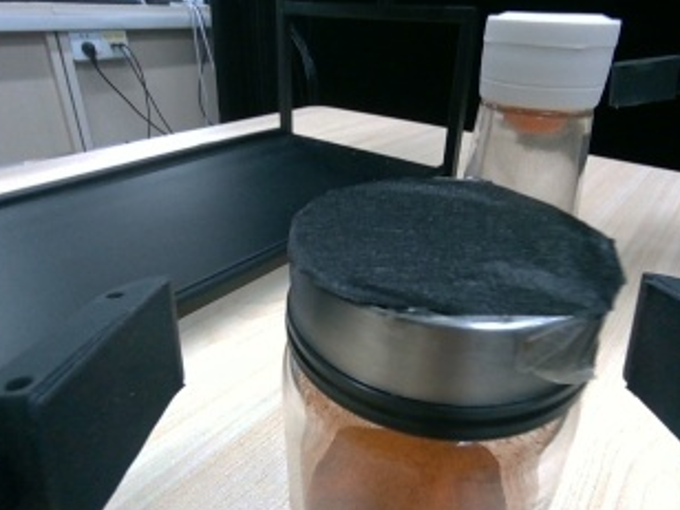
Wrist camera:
Question: Tell me how far into the scene the short jar at (449, 257) sits, measured from the camera.
Answer: It's about 77 mm away.

Question: depth from camera for pixel (151, 268)
Answer: Looks like 278 mm.

Question: Guess how far pixel (193, 25) is from the lens.
Answer: Looks like 1711 mm.

Question: distance camera pixel (89, 477)
Answer: It's 69 mm away.

Question: Of pixel (539, 38) and pixel (427, 484), which one is farther from the camera?
Answer: Pixel (539, 38) is more distant.

Question: In terms of depth, which comes first from the camera: pixel (301, 398) or pixel (533, 131)?
Answer: It looks like pixel (301, 398) is nearer.

Question: Kindly provide the distance between the short jar at (449, 257) and pixel (539, 38).
Answer: Best guess: 164 mm.

Question: Estimate the real-world distance between pixel (89, 477) and pixel (301, 398).
Answer: It's about 33 mm.

